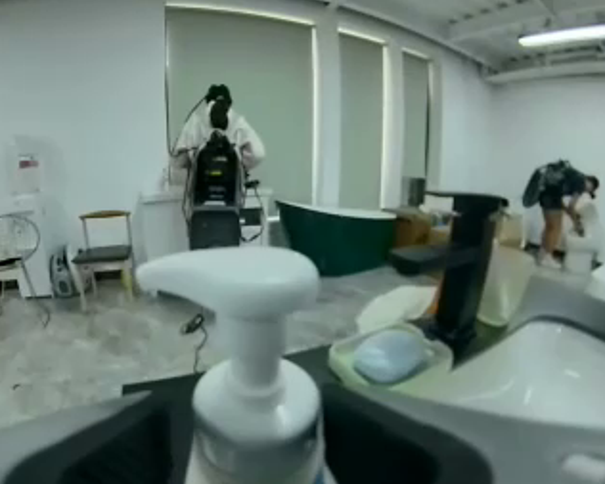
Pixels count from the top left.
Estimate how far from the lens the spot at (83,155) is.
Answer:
Somewhere near 1.97 meters.
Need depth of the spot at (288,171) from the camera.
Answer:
About 3.09 meters.
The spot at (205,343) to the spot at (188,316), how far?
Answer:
The distance is about 0.34 meters.
